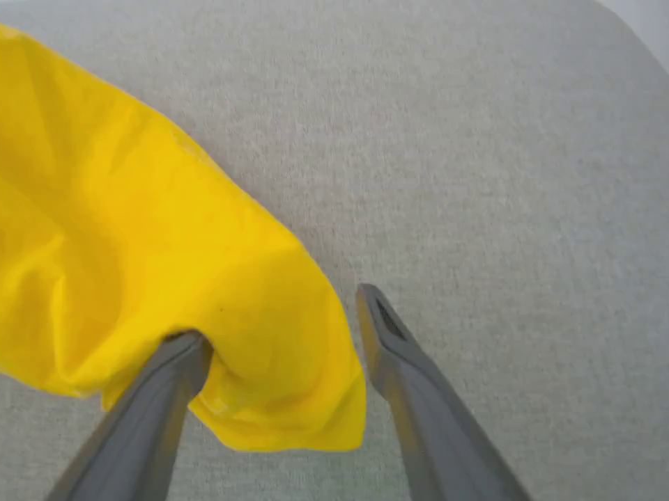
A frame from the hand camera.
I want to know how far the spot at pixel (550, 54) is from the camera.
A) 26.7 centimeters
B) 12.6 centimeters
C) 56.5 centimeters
A)
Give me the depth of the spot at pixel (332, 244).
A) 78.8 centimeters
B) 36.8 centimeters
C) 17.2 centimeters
C)
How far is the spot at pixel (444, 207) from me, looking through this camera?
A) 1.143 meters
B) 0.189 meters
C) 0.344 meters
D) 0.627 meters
B)
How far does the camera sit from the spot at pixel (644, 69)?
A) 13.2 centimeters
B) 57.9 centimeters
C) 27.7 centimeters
C)
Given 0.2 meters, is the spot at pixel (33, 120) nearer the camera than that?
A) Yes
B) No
A)
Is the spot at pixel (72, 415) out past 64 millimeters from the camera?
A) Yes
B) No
A)
